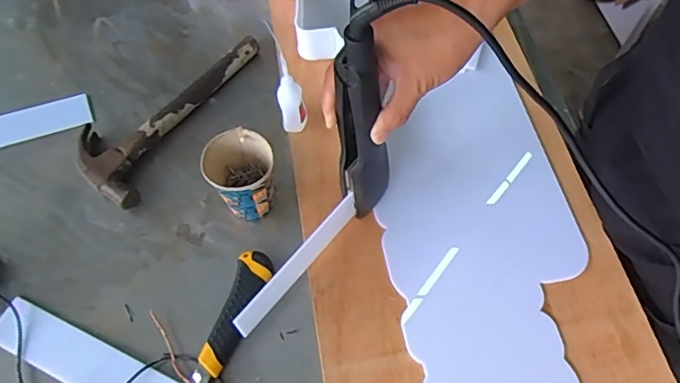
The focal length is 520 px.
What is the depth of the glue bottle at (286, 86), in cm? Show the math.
Opposite edges: (267, 22), (291, 133)
True size parallel to the image plane ≈ 13.4 cm
Apparent size = √((291 - 267)² + (133 - 22)²) = 114 px
Distance = focal length · true size / apparent size = 520 · 13.4 / 114 = 61.1 cm
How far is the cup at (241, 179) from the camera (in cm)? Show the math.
Opposite edges: (240, 126), (241, 218)
True size parallel to the image plane ≈ 10.7 cm
Apparent size = √((241 - 240)² + (218 - 126)²) = 92 px
Distance = focal length · true size / apparent size = 520 · 10.7 / 92 = 60.5 cm
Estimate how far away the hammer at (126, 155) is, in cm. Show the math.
Opposite edges: (250, 35), (115, 204)
True size parallel to the image plane ≈ 29.1 cm
Apparent size = √((250 - 115)² + (204 - 35)²) = 216 px
Distance = focal length · true size / apparent size = 520 · 29.1 / 216 = 70.1 cm
